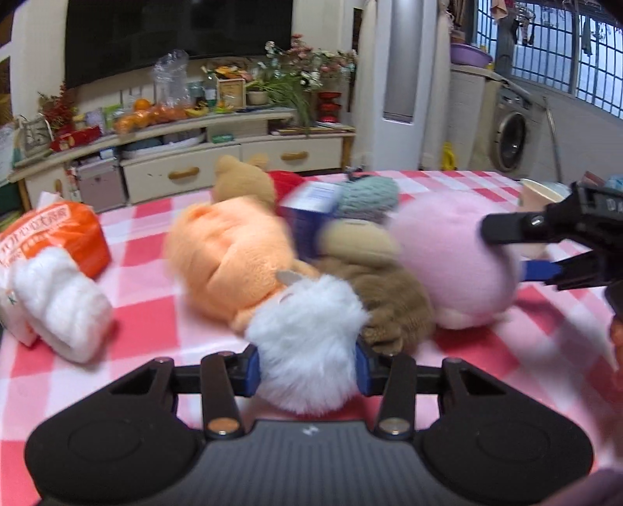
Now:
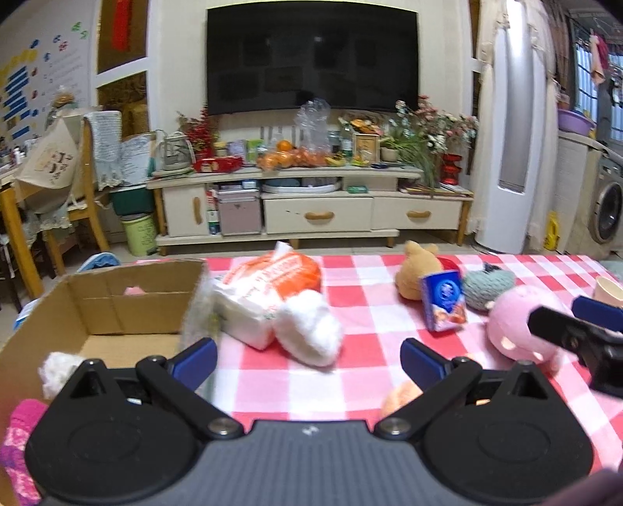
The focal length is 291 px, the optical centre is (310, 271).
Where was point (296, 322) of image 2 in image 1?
[24, 301]
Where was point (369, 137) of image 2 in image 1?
[234, 82]
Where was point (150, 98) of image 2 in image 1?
[13, 84]
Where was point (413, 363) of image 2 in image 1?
on the gripper
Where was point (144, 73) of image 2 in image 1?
[8, 59]
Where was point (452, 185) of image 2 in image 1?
[331, 123]
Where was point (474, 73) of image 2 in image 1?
[355, 9]
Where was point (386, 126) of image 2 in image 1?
[255, 69]
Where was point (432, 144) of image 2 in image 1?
[306, 82]
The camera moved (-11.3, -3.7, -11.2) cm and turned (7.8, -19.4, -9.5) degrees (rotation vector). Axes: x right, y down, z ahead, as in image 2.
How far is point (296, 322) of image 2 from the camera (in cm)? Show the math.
In image 1: (24, 301)
Lens distortion: too large to triangulate
Depth by eye ≈ 27.0 cm
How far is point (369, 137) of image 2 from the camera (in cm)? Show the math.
In image 1: (234, 82)
Lens distortion: too large to triangulate
Depth by eye ≈ 132.5 cm
